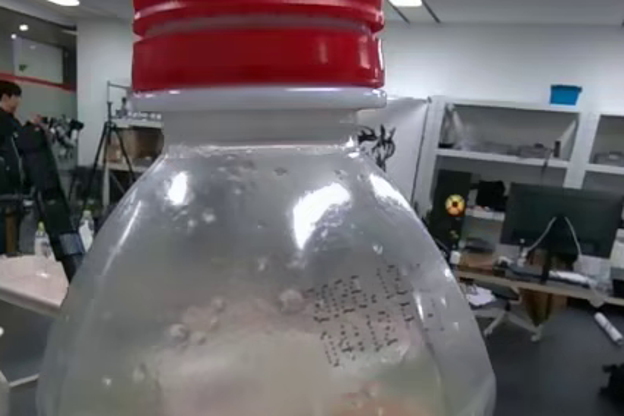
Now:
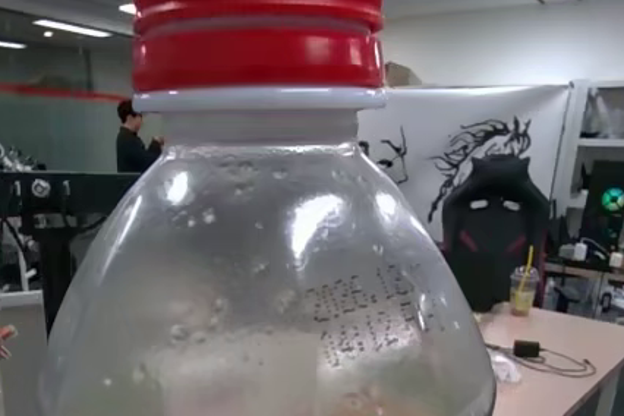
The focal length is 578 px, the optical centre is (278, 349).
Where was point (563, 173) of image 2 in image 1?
[423, 179]
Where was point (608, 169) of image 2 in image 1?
[451, 177]
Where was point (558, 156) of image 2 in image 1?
[419, 163]
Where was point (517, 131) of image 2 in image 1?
[383, 137]
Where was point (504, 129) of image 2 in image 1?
[372, 135]
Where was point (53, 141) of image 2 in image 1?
out of view
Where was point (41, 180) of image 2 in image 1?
out of view
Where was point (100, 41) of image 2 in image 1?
out of view
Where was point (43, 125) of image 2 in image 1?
out of view
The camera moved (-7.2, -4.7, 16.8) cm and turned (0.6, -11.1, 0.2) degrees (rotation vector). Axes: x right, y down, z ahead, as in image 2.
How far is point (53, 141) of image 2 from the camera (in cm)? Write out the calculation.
Match in image 1: out of view, so can't triangulate
Depth: about 672.1 cm
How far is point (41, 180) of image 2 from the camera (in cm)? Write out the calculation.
Match in image 1: out of view, so can't triangulate
Depth: about 53.5 cm
